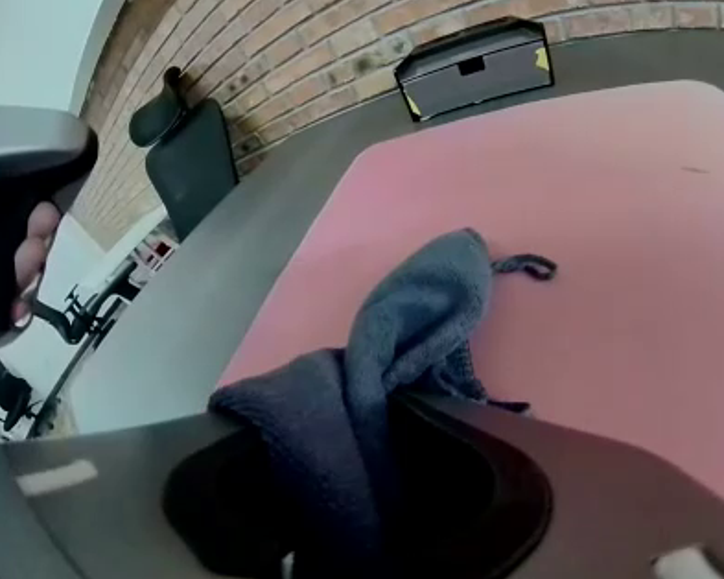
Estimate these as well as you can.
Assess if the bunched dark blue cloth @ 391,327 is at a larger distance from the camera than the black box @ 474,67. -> no
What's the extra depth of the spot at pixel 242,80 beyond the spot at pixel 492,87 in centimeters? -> Roughly 34.5 cm.
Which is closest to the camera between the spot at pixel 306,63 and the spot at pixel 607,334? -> It looks like the spot at pixel 607,334 is nearer.
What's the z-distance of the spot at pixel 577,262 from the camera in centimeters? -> That's 12.3 cm.
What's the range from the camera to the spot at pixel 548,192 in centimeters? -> Maybe 15.9 cm.
